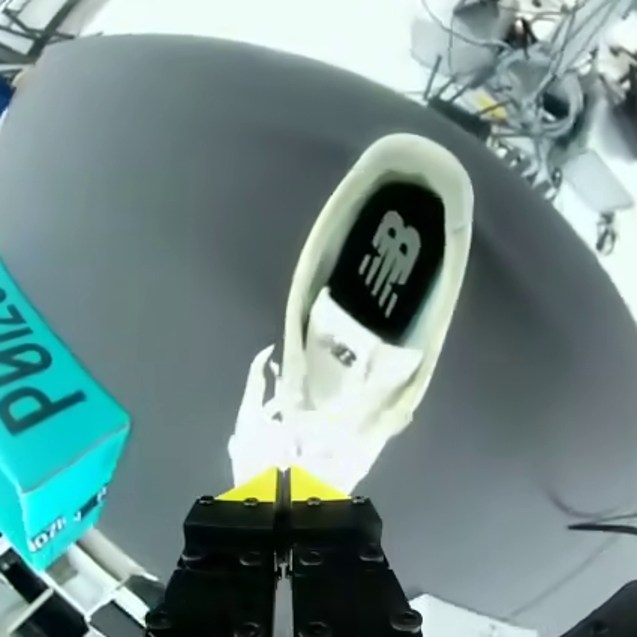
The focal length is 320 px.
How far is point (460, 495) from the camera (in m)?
0.236
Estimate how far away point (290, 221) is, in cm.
22.3
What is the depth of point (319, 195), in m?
0.213
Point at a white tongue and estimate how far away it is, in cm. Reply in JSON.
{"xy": [349, 364], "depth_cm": 12.9}
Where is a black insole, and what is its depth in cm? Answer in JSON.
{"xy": [393, 252], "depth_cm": 16.8}
